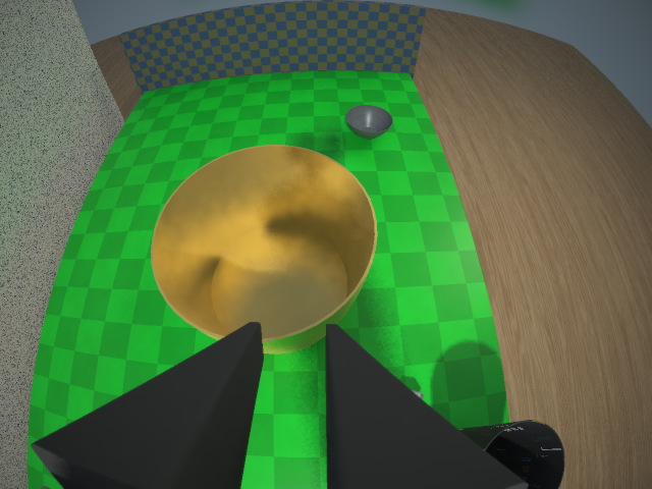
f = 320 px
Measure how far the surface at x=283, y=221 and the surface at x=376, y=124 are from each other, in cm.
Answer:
approx. 26.3 cm
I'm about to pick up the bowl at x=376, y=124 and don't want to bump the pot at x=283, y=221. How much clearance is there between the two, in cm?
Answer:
approx. 18.1 cm
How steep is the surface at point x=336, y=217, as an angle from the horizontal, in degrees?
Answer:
approx. 82 degrees
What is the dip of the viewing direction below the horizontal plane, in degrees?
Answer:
approx. 59 degrees
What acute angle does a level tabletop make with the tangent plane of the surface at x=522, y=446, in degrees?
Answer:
approx. 87 degrees
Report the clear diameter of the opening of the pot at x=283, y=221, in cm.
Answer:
approx. 20.7 cm
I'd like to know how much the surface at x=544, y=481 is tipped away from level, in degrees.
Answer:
approx. 87 degrees
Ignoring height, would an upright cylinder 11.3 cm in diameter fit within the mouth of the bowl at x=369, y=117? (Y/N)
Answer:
N
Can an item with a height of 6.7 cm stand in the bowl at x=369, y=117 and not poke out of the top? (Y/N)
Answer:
N
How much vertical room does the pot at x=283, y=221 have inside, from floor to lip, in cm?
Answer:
approx. 13.1 cm
